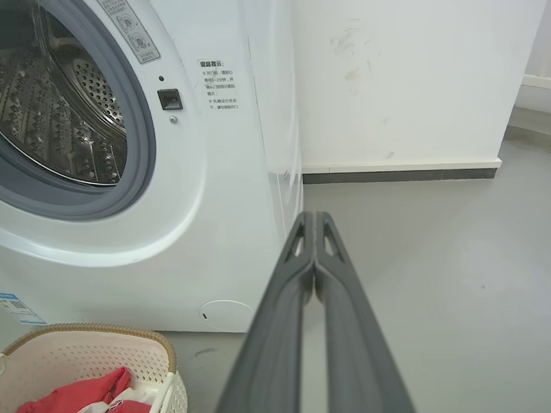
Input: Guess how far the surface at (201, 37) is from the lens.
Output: 268 millimeters
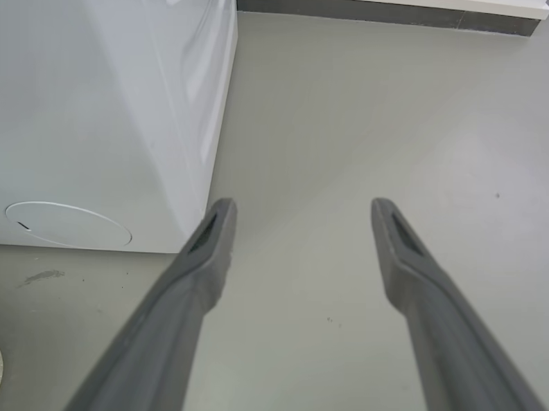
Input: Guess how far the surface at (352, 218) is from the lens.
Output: 473 millimeters
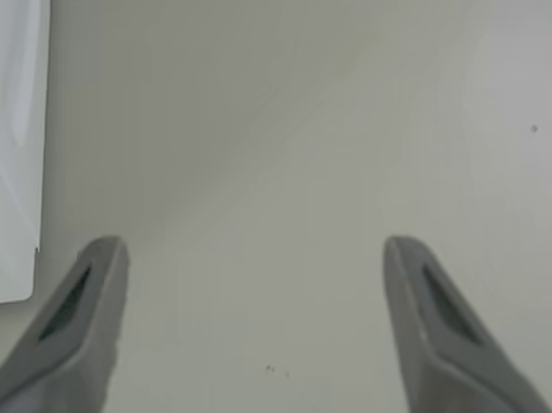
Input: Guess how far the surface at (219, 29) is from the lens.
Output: 656 millimeters
